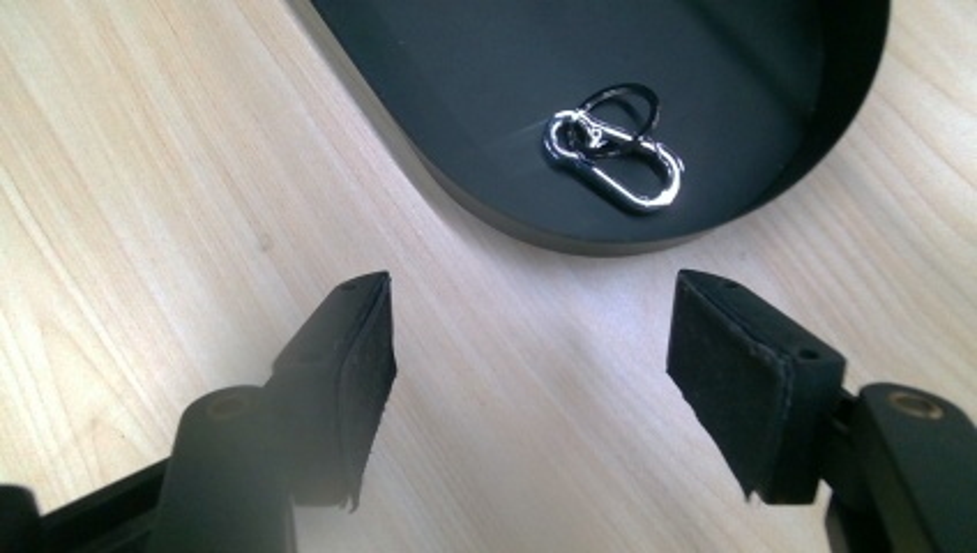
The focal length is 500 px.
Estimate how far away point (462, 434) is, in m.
0.162
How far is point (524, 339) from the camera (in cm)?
16.5
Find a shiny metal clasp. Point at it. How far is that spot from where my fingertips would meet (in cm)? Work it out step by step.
Where the fingertips would meet: at (526, 314), depth: about 11.2 cm
Shiny metal clasp: at (581, 139), depth: about 17.3 cm
Forward = object depth - fingertip depth = 17.3 - 11.2 = 6.1 cm
Right of the fingertips: about 2.4 cm
Down from the fingertips: about -5.6 cm
Total distance = sqrt(forward^2 + right^2 + down^2) = sqrt(6.1^2 + 2.4^2 + (-5.6)^2) = 8.6 cm
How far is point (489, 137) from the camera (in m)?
0.175
